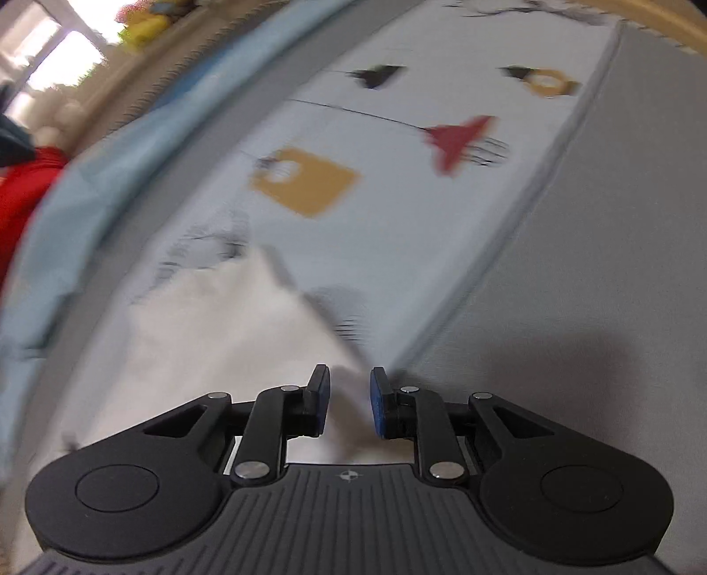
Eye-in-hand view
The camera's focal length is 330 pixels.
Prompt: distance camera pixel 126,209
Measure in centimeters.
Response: 42.1 centimetres

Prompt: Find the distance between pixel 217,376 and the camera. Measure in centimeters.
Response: 23.2 centimetres

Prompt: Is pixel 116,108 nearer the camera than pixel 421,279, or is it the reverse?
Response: pixel 421,279

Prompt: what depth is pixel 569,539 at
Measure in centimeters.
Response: 3.3 centimetres

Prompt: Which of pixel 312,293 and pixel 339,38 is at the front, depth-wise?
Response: pixel 312,293

